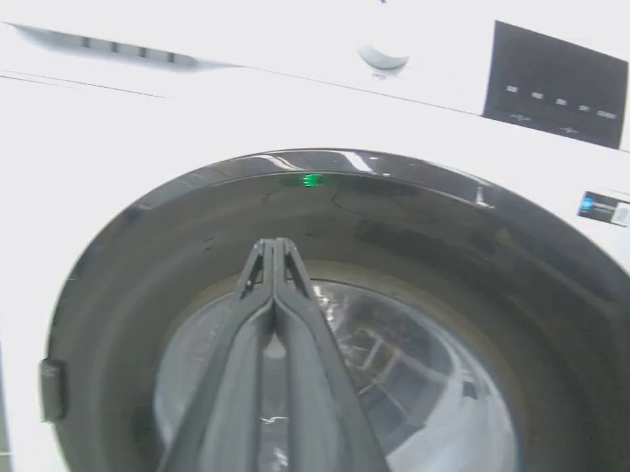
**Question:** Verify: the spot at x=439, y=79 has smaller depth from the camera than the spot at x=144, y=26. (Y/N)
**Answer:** N

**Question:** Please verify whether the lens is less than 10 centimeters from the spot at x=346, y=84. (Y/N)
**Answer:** N

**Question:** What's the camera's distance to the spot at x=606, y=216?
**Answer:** Roughly 33.2 centimeters from the viewpoint.

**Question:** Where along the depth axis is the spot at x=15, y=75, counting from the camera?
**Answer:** I'd estimate 23.1 centimeters.

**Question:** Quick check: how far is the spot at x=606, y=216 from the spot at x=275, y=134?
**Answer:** Looks like 32.5 centimeters.

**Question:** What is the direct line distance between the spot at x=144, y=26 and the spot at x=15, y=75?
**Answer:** They're about 11.5 centimeters apart.

